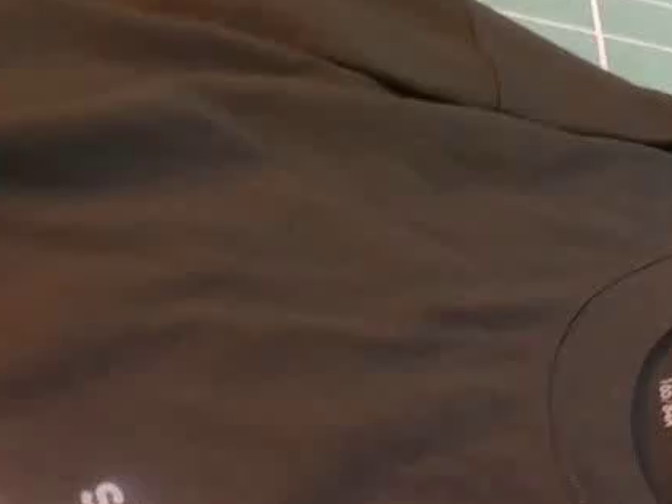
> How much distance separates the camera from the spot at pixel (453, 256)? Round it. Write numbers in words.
Forty centimetres.
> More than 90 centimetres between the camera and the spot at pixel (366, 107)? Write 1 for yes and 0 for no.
0
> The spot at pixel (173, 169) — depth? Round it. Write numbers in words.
Forty-one centimetres.
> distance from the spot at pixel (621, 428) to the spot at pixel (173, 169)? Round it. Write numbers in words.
Fourteen centimetres.
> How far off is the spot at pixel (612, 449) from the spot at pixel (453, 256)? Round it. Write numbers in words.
Eight centimetres.
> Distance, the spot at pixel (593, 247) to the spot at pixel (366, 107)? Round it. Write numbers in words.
Eight centimetres.
